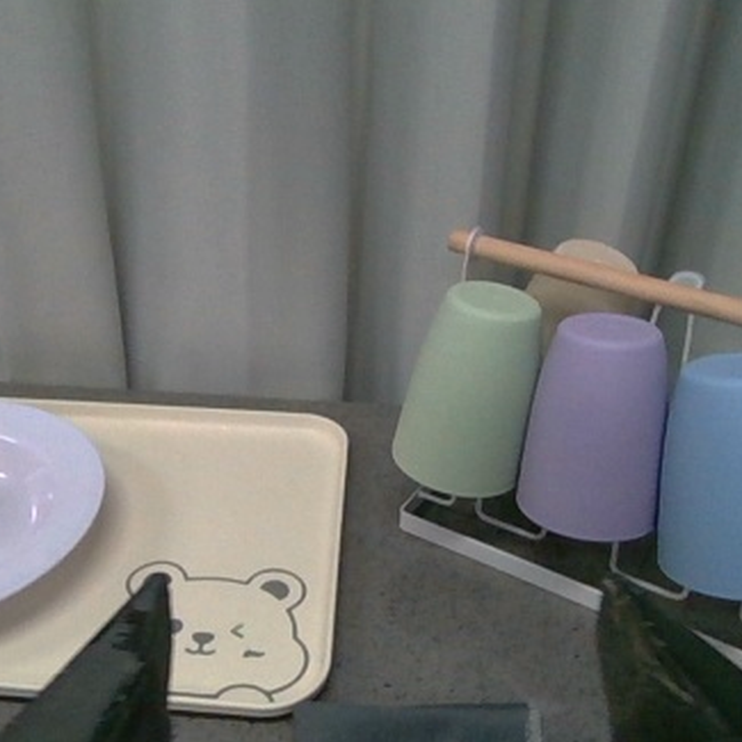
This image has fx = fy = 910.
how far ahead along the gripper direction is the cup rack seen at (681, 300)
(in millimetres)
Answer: 366
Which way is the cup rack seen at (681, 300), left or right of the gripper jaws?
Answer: right
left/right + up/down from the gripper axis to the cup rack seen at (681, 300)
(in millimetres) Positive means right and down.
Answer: [196, 128]
